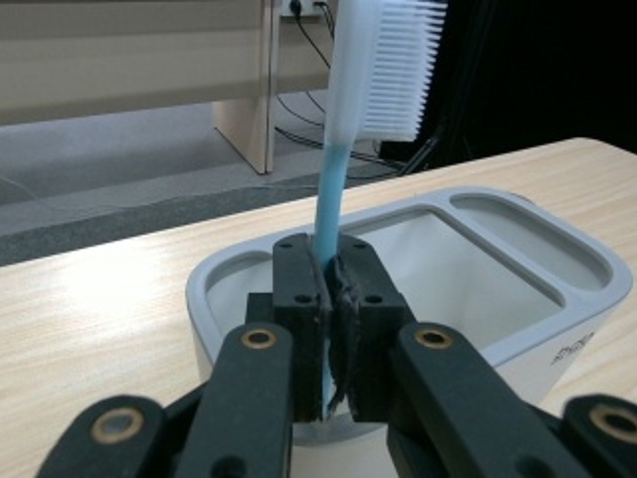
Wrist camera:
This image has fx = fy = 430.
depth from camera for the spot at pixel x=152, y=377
Close to 23.0 centimetres.
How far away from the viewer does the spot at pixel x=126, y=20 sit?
The spot at pixel x=126, y=20 sits about 120.0 centimetres away.
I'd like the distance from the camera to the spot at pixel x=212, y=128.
Maybe 211.7 centimetres.
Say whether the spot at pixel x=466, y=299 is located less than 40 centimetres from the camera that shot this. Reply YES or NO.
YES
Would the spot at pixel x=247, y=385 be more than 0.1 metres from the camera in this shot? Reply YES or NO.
NO
